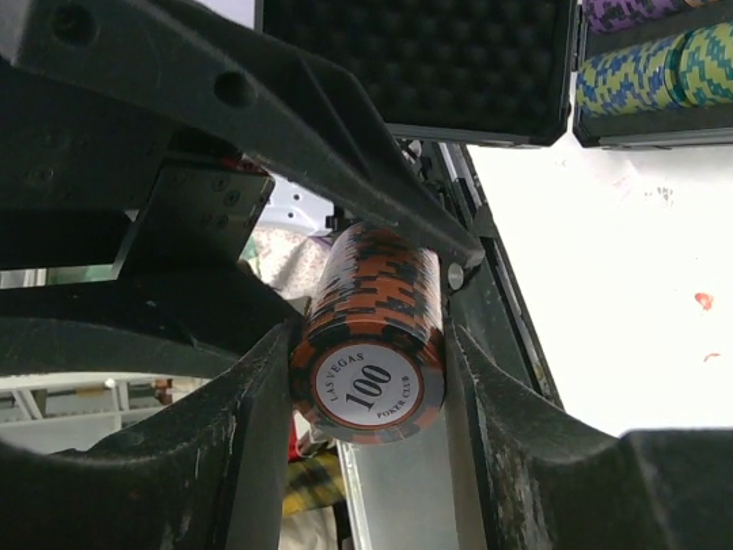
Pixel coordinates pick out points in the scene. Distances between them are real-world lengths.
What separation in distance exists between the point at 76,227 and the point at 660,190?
34.4cm

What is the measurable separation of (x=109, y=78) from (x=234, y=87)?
0.085 feet

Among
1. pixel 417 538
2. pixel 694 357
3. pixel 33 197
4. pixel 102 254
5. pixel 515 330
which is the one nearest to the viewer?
pixel 33 197

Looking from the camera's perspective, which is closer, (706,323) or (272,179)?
(272,179)

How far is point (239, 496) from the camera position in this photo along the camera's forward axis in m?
0.08

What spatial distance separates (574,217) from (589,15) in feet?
0.52

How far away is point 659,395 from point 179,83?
362mm

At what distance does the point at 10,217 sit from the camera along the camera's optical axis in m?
0.15

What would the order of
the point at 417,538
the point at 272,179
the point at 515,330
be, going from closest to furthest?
the point at 272,179 < the point at 515,330 < the point at 417,538

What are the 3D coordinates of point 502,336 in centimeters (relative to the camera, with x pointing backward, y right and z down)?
(-52.0, 13.5, 6.0)

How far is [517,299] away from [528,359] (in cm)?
5.6

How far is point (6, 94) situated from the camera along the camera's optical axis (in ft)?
0.37

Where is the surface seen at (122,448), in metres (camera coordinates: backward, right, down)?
(-0.069, -0.031, 0.022)

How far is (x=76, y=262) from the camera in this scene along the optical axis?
16.9cm

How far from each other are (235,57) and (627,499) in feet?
0.43

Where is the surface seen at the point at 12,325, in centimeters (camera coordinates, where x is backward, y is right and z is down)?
(-13.3, -8.5, 1.2)

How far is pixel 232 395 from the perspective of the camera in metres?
0.09

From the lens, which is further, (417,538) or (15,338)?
(417,538)

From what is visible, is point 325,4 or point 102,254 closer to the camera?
point 102,254

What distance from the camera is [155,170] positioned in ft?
0.50

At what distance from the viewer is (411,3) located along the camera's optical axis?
33.8 cm

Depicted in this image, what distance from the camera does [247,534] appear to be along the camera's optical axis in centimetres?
8.1

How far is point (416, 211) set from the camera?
0.472ft
